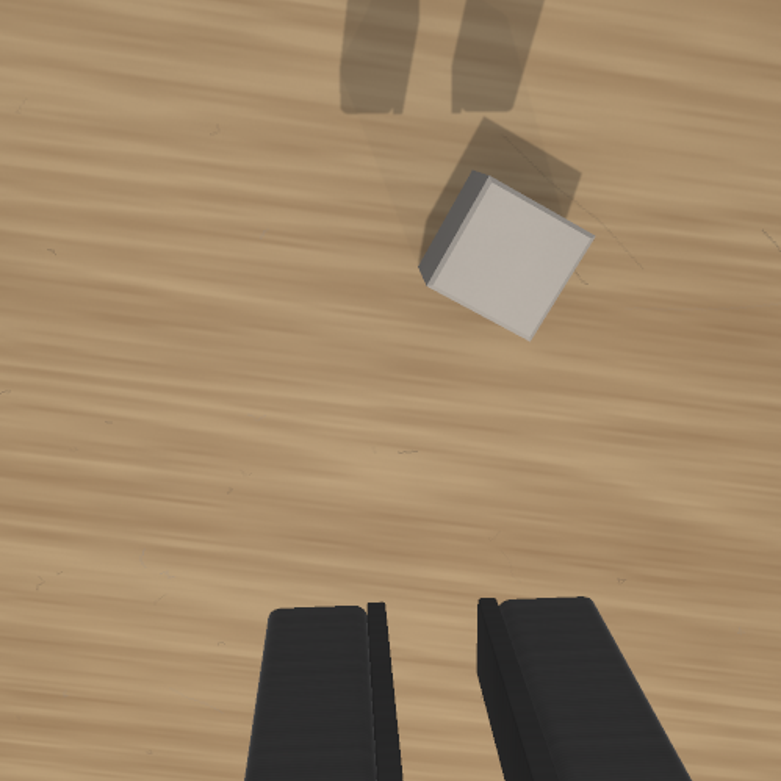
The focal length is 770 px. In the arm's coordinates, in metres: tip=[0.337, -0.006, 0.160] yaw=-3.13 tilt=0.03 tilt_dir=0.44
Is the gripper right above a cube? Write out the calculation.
Cube: pixel (503, 255)
Going straight down, the gripper lands at: (387, 335)
Error right in the picture ≈ 0.030 m
Error up in the picture ≈ 0.031 m
Picture right, in the arm's axes = (cos(yaw), sin(yaw)) = (cos(-3.13), sin(-3.13)) = (-1.000, -0.012)
Picture up, in the arm's axes = (-sin(yaw), cos(yaw)) = (0.012, -1.000)
Move = error right × picture right + error up × picture up = 0.030 × (-1.000, -0.012) + 0.031 × (0.012, -1.000) = (-0.030, -0.031) m
Target = tip + move = (0.337, -0.006) + (-0.030, -0.031) = (0.307, -0.037) m
Distance to move = √((-0.030)² + (-0.031)²) = 0.043 m
Lined up (within 0.02 m)? 0.043 ≥ 0.02, so no
